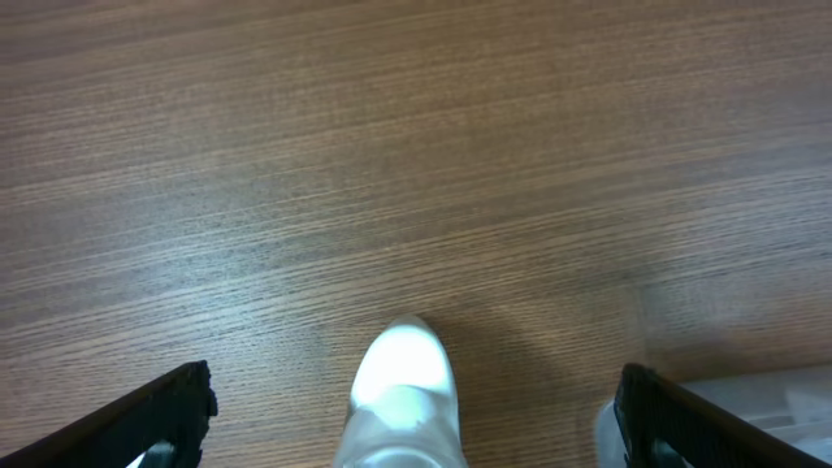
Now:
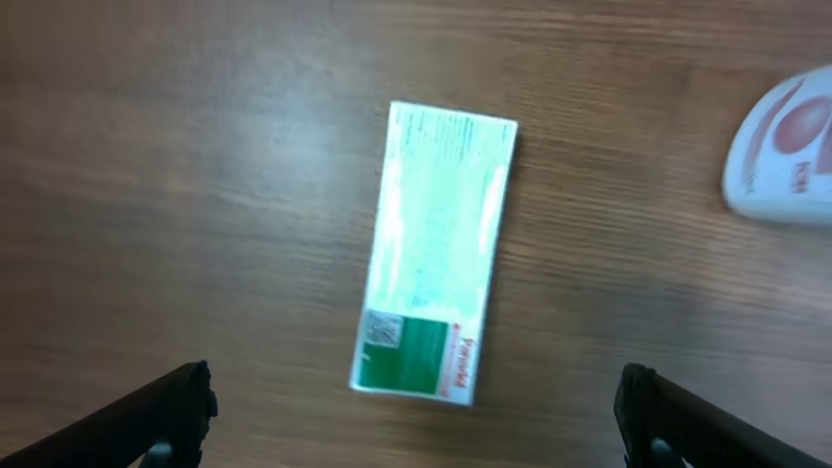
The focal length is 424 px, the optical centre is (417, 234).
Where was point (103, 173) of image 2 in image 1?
out of view
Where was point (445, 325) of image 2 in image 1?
out of view
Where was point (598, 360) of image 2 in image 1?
out of view
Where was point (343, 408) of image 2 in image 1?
out of view
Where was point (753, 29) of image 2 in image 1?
[362, 279]
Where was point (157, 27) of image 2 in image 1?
out of view
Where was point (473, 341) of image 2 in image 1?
out of view
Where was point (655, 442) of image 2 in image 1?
on the gripper
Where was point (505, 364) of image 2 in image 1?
out of view
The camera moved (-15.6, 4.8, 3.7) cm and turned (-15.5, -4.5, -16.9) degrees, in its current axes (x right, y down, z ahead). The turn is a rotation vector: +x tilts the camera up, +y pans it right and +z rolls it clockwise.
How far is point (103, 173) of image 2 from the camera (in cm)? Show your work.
Match in image 1: out of view, so can't triangulate
Depth ≈ 20.6 cm
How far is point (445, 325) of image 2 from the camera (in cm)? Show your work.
Match in image 1: out of view, so can't triangulate
Depth ≈ 17.8 cm
